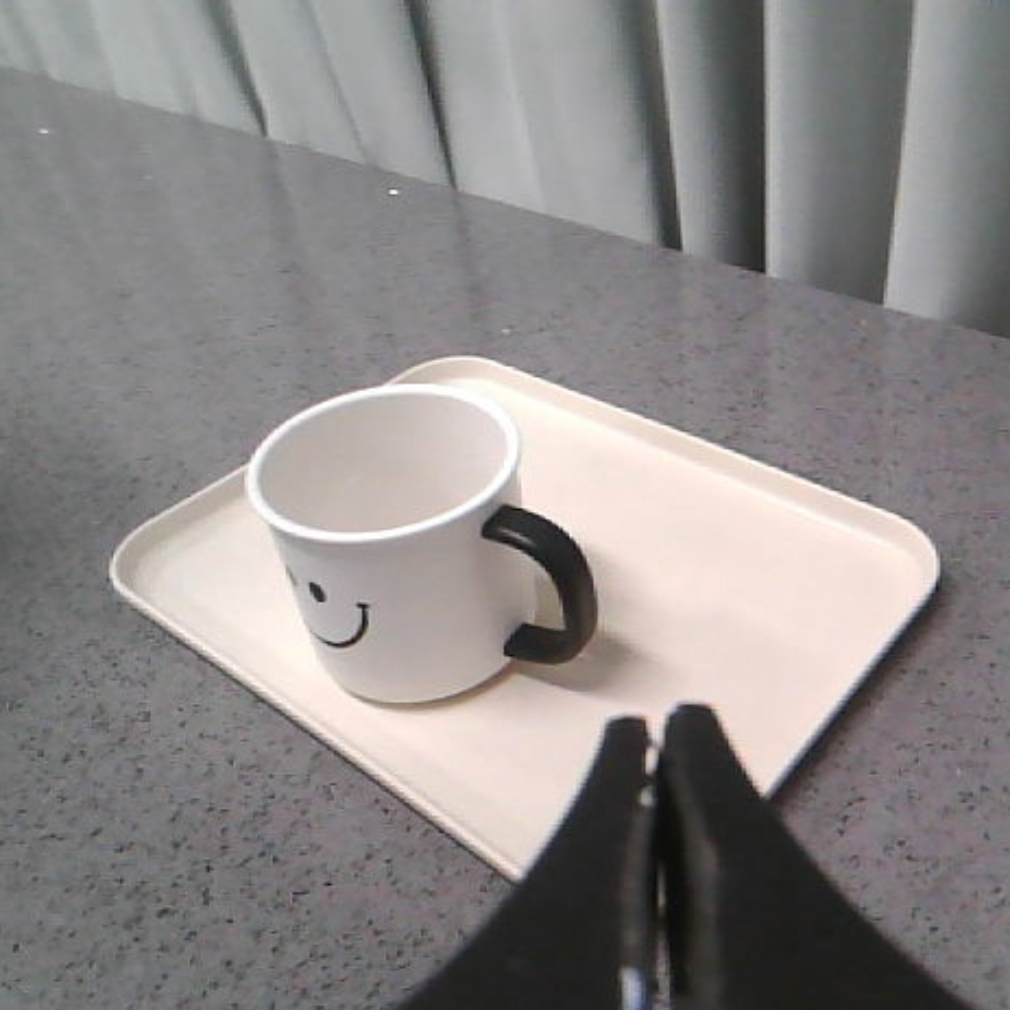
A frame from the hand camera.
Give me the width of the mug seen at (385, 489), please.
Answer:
About 8.3 cm across.
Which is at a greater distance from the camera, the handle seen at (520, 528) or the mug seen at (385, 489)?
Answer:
It's the mug.
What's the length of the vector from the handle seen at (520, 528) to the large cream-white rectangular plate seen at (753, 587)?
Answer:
Close to 12.1 cm.
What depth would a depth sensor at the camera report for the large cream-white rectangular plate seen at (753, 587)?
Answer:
I'd say 44.2 cm.
